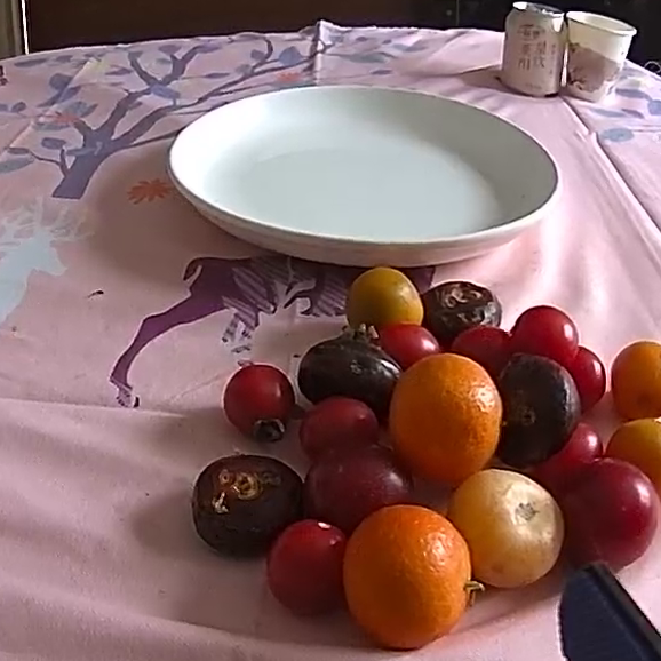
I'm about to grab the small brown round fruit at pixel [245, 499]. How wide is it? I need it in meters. I'd put it at 0.040 m.
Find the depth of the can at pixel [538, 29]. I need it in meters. Approximately 0.601 m.
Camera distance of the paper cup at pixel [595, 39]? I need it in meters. Its depth is about 0.592 m.
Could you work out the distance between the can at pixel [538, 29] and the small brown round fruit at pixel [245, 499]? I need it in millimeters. Close to 592 mm.
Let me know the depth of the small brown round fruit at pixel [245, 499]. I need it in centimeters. 24.8 cm or so.
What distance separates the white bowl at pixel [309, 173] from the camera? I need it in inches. Depth: 19.0 in.
